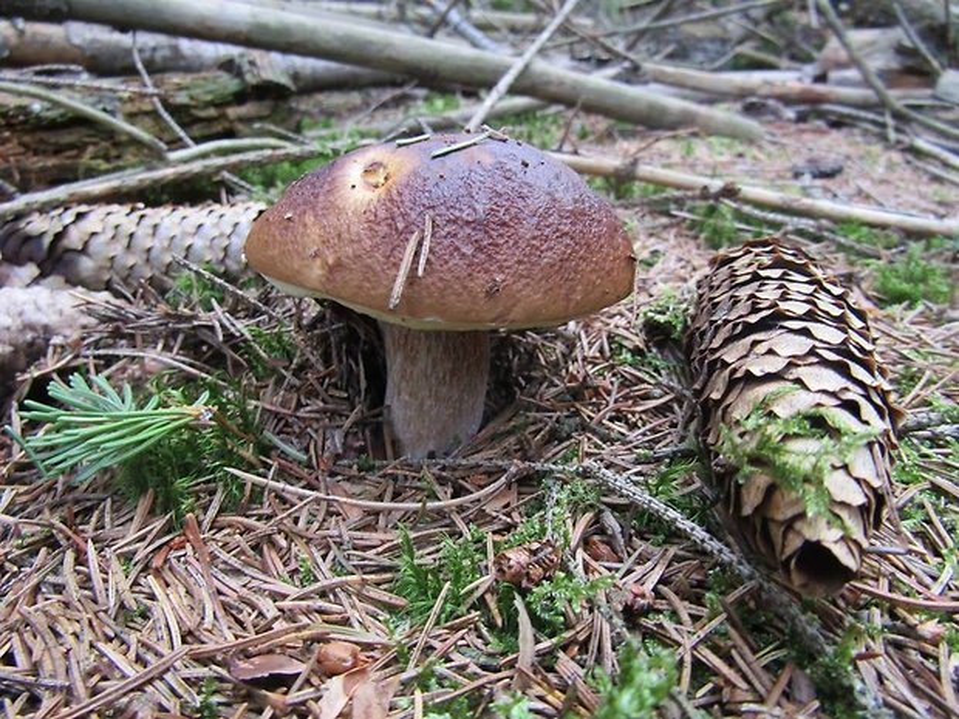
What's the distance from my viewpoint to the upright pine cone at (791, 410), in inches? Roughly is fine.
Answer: About 8 inches.
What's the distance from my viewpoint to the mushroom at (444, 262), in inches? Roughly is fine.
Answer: About 9 inches.
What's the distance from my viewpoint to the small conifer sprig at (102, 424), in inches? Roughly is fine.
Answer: About 9 inches.
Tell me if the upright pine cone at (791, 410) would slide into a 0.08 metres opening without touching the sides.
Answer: Yes
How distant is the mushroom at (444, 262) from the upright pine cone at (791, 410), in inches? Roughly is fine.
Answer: Estimated: 4 inches.
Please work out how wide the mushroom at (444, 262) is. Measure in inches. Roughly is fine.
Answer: Somewhere near 4 inches.
